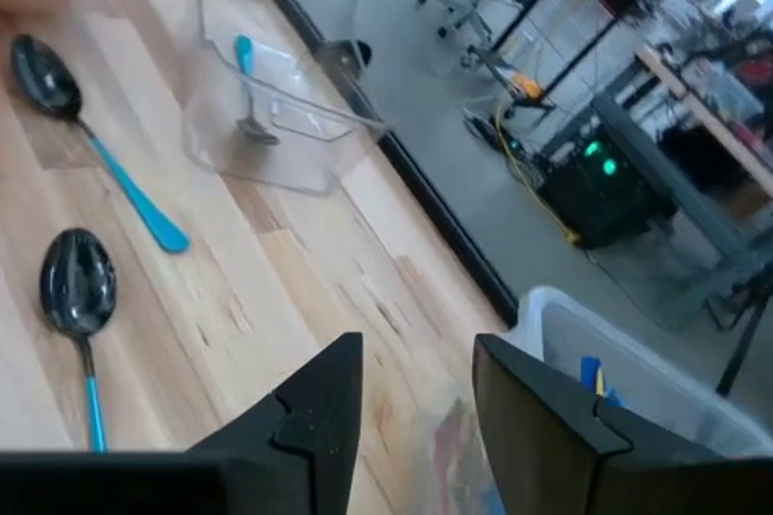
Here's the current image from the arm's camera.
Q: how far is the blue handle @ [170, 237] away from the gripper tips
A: about 311 millimeters
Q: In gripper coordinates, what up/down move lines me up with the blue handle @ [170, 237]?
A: 53 millimeters down
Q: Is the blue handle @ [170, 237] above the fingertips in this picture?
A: yes
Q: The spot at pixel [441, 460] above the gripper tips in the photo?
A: no
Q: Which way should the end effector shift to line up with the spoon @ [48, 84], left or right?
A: left
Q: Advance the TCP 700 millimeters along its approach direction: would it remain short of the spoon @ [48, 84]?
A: no
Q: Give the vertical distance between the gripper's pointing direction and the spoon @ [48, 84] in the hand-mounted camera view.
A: 55 millimeters up
